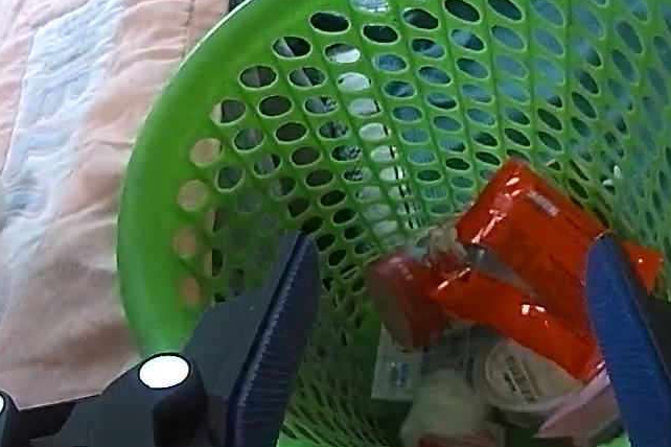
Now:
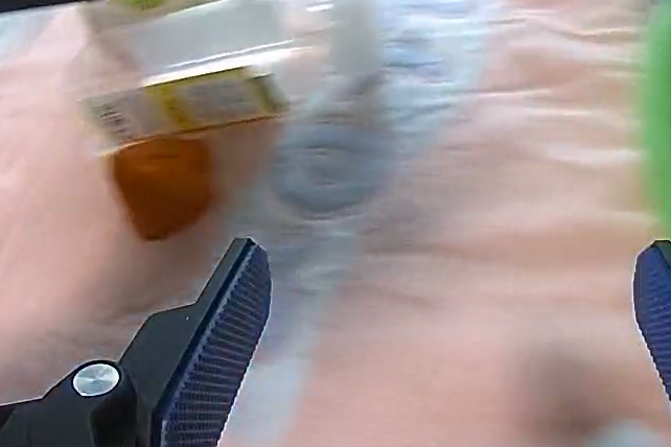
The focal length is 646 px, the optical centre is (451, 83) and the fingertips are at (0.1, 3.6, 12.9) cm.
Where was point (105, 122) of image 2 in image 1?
out of view
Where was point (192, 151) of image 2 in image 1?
out of view
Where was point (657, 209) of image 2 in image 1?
[125, 304]
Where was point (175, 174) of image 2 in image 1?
out of view
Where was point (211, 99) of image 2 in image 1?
out of view
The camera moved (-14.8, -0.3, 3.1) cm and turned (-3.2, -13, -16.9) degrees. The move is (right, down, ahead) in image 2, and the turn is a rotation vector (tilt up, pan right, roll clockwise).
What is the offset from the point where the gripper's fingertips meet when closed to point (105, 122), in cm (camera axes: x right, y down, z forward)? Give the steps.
Match in image 1: out of view, so can't triangulate
Estimated depth ≈ 29.1 cm
Right of the camera ≈ -17.5 cm
Down from the camera ≈ 2.0 cm
From the fingertips = (right, down, depth) - fingertips = (-17.5, 2.0, 29.1) - (0.1, 3.6, 12.9) = (-17.6, -1.6, 16.2) cm
Would the fingertips close on that exact spot? no
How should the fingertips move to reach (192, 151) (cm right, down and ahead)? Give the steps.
Match in image 1: out of view, so can't triangulate
Estimated depth ≈ 26.9 cm
Right of the camera ≈ -11.5 cm
Down from the camera ≈ 3.0 cm
From the fingertips = (right, down, depth) - fingertips = (-11.5, 3.0, 26.9) - (0.1, 3.6, 12.9) = (-11.6, -0.6, 14.0) cm
Would the fingertips close on that exact spot? no
